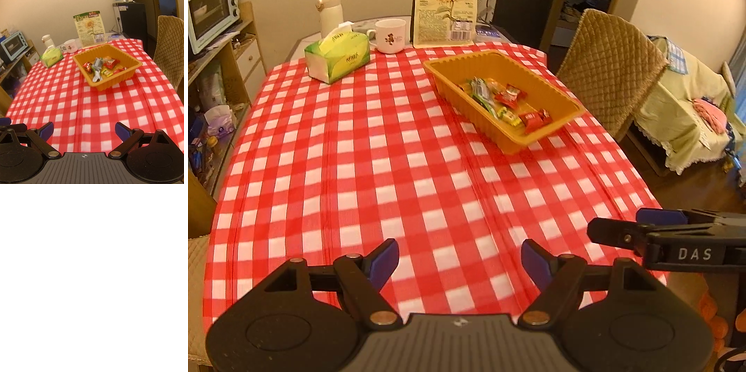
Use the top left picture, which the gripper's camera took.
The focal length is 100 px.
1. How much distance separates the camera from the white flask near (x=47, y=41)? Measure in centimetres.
Approximately 66.9 cm
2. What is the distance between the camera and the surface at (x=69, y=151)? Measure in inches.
Approximately 10.3 in
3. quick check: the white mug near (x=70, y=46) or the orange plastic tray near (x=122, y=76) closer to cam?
The orange plastic tray
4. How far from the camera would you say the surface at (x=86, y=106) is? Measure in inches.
Approximately 14.2 in
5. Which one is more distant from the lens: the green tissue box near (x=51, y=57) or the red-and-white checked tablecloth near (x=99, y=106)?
The green tissue box
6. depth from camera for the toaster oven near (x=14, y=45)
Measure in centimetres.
Approximately 103.6 cm
